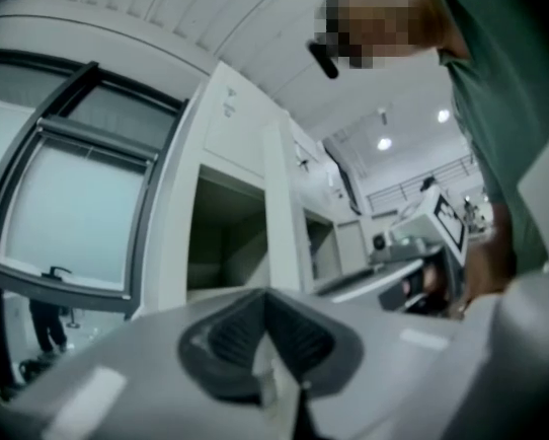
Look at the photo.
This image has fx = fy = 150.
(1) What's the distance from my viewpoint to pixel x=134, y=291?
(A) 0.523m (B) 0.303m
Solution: (A) 0.523m
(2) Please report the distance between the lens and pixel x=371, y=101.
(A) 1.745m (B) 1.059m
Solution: (B) 1.059m
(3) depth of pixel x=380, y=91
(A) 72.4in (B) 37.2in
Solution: (B) 37.2in
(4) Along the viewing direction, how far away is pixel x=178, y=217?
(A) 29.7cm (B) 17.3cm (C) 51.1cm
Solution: (B) 17.3cm
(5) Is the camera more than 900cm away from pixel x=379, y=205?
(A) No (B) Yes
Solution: (A) No
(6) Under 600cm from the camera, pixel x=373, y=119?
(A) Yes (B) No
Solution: (A) Yes
